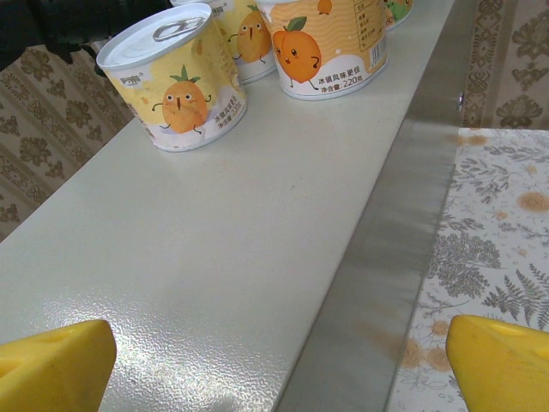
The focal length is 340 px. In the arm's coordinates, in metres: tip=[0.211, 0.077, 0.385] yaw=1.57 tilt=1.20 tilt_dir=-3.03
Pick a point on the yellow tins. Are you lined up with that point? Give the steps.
Yellow tins: at (176, 81)
Where the gripper would land if lowered vertically: (303, 364)
Error right in the image ≈ -0.052 m
Error up in the image ≈ 0.139 m
Image right, in the arm's axes = (cos(yaw), sin(yaw)) = (cos(1.57), sin(1.57)) = (0.001, 1.000)
Image up, in the arm's axes = (-sin(yaw), cos(yaw)) = (-1.000, 0.001)
Move = error right × image right + error up × image up = -0.052 × (0.001, 1.000) + 0.139 × (-1.000, 0.001) = (-0.139, -0.052) m
Goal = tip + move = (0.211, 0.077) + (-0.139, -0.052) = (0.072, 0.025) m
Length of the move = √((-0.139)² + (-0.052)²) = 0.148 m
Lined up (within 0.02 m)? 0.148 ≥ 0.02, so no
